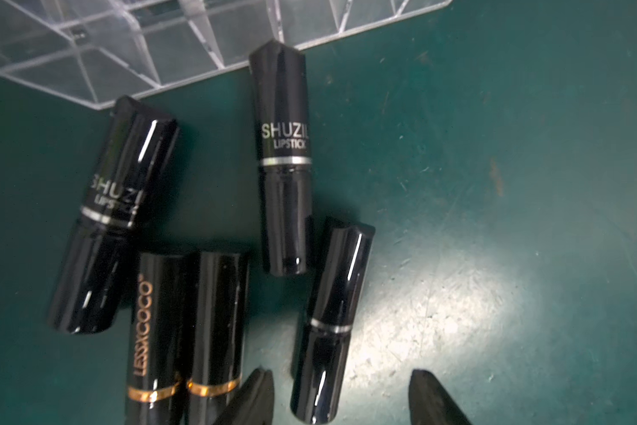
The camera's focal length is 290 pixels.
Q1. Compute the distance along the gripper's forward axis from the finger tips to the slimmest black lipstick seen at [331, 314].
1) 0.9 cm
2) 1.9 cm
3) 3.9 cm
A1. 2)

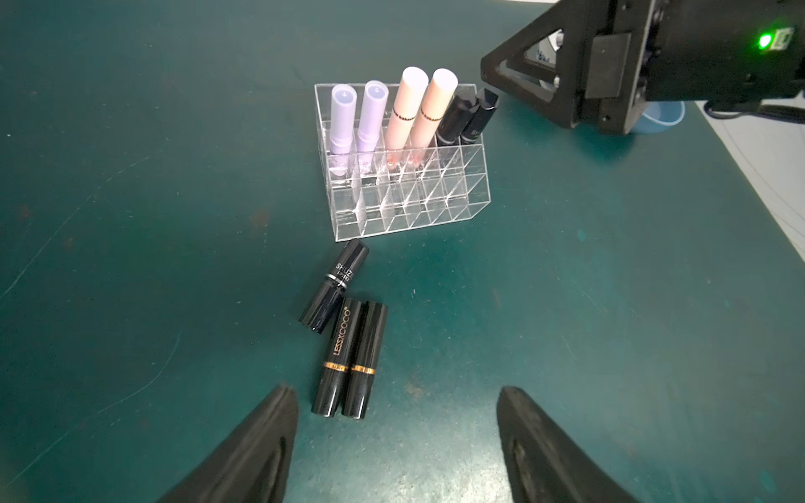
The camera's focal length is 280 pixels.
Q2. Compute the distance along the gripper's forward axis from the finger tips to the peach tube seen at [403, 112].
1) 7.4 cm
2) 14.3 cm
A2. 2)

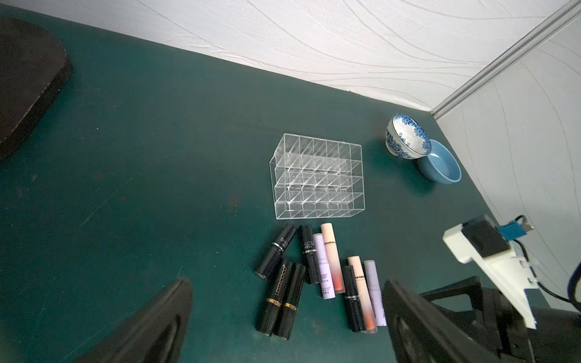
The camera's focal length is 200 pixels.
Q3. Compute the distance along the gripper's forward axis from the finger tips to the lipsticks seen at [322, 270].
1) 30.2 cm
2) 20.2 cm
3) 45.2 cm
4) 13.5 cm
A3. 4)

